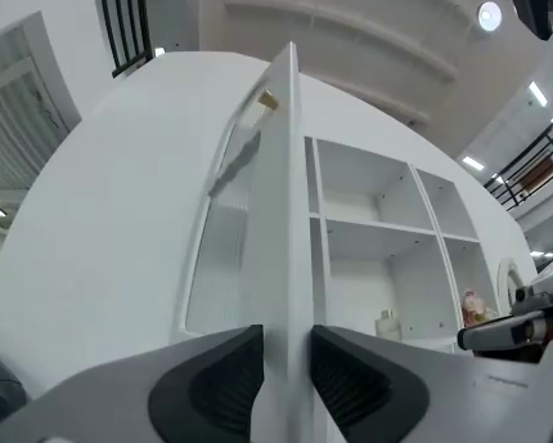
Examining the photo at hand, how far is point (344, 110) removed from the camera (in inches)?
49.96

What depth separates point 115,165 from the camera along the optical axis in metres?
0.70

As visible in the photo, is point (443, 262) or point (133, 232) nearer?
point (443, 262)

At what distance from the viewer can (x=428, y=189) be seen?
28.97 inches

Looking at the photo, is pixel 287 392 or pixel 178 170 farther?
pixel 178 170

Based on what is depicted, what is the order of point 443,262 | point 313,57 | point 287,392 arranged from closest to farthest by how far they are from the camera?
point 287,392
point 443,262
point 313,57

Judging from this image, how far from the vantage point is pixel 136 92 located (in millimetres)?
1026

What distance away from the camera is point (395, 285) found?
0.64 meters

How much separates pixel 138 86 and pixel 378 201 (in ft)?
5.53

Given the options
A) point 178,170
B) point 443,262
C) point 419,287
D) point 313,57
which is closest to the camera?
point 443,262

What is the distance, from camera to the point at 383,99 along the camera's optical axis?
346.1 centimetres

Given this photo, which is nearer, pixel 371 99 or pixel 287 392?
pixel 287 392

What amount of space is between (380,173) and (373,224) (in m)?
0.35

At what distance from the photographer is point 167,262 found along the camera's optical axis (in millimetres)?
547

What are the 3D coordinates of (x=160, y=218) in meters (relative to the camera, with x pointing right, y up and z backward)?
(-0.399, 0.016, -0.615)

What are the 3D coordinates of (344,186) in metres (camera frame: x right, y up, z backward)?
(0.283, 0.152, -0.787)

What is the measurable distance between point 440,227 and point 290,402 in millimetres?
993

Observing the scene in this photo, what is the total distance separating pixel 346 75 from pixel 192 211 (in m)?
4.31

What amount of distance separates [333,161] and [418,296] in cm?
55.5

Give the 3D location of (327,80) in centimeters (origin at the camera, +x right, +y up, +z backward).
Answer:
(99.9, 288.5, -344.4)

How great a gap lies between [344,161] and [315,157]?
0.596 feet

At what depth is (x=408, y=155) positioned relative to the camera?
1.15 m

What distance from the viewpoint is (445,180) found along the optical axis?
0.68 metres
